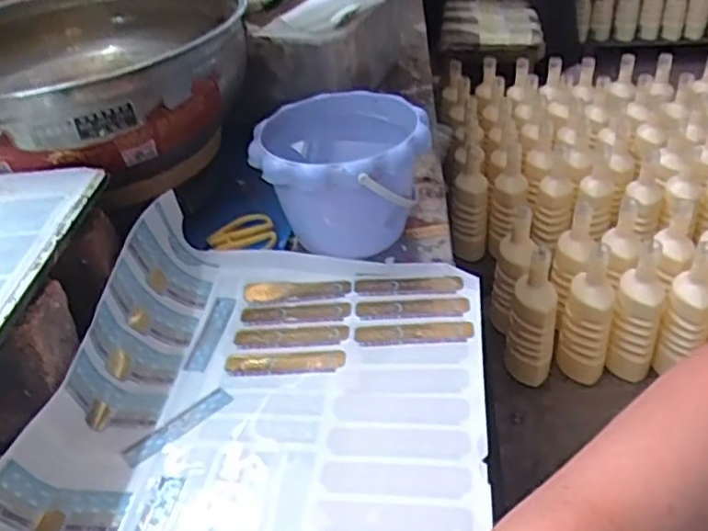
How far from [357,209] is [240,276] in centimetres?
12.1

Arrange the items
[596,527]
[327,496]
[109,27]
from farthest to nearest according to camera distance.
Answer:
[109,27], [327,496], [596,527]

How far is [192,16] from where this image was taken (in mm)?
718

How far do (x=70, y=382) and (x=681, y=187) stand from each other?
125.6cm

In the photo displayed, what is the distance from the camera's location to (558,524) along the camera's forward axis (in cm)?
26.1

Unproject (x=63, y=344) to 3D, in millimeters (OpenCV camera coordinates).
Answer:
(-193, 52, 445)

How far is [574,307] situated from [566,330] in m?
0.06

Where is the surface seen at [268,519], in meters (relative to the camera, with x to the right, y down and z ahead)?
(-0.052, 0.154, 0.406)

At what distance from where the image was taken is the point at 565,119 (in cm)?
161.2

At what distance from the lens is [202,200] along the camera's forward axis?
66.1 centimetres

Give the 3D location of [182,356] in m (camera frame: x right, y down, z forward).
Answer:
(-0.137, 0.073, 0.534)

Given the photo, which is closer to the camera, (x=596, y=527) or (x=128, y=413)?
(x=596, y=527)

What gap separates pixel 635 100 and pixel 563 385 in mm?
811

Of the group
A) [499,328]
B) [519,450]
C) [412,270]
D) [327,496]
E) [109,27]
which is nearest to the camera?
[327,496]

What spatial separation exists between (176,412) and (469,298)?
0.25 m

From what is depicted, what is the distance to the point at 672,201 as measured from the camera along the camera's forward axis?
4.410 feet

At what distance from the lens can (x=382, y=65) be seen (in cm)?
88.5

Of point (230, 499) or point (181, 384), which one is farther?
point (181, 384)

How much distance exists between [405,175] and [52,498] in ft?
1.15

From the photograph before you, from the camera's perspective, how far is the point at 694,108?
4.911ft

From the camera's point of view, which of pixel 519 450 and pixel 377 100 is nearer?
pixel 377 100

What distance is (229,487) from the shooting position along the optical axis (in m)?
0.43

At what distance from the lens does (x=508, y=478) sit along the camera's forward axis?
41.31 inches
